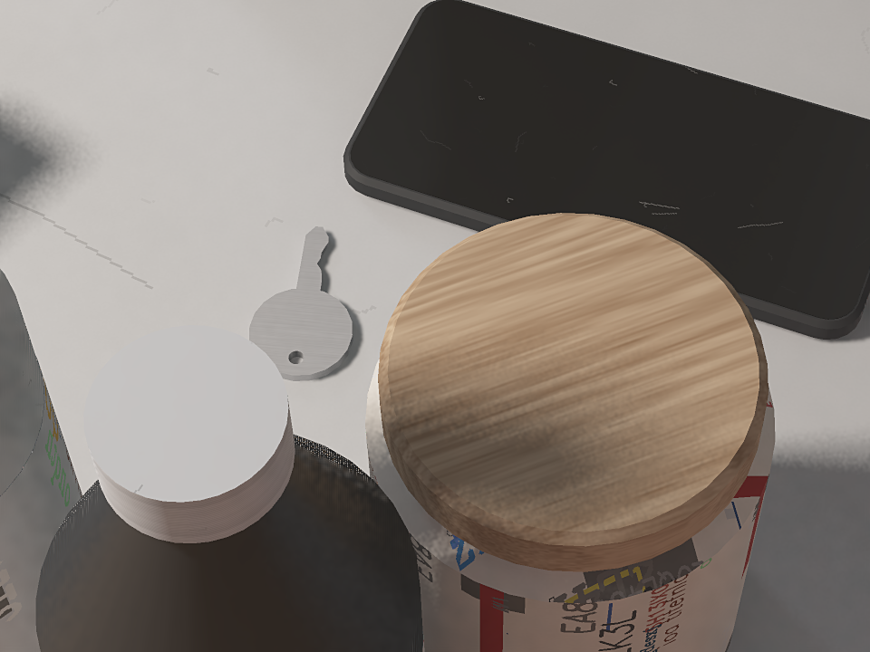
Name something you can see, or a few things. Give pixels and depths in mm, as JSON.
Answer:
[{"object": "key", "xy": [304, 321], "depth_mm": 561}]

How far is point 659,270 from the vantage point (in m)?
0.439

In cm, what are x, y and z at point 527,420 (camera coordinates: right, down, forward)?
(1.8, 1.8, 42.0)

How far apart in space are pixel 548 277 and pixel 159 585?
5.32 inches

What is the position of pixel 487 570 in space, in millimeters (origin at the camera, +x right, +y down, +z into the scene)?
(10, 48, 423)

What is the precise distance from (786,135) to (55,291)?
20.0 cm

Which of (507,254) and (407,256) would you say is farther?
(407,256)

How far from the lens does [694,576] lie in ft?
1.403

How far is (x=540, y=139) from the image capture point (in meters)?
0.585

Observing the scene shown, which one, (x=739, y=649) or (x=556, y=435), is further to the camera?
(x=739, y=649)

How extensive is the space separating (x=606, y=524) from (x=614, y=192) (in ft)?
0.600

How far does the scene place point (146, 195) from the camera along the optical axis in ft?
1.927

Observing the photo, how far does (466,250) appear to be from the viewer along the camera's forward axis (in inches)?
17.41

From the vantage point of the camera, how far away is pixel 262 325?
1.838 ft

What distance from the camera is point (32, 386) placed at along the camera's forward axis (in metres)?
0.407

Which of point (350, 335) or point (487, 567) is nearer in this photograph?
point (487, 567)

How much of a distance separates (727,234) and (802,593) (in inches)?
3.98

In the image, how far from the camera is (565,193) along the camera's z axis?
1.886 ft
